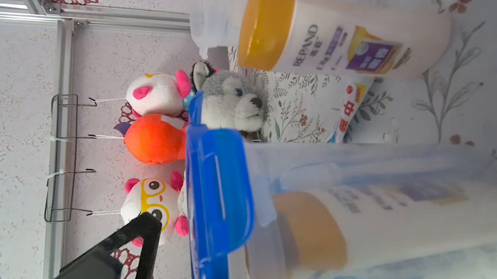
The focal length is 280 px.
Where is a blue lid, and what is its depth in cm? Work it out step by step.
Position in the image: (219, 184)
Endpoints: (190, 223), (253, 219)
Span in pixels = √((253 − 190)² + (223 − 219)²) = 63 px
Physical span ≈ 2.1 cm
Distance from the camera = focal length × physical span / span in pixels = 280 × 2.1 / 63 = 9.3 cm
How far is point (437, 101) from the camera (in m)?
0.169
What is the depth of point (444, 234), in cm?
11.2
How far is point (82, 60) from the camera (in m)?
0.645
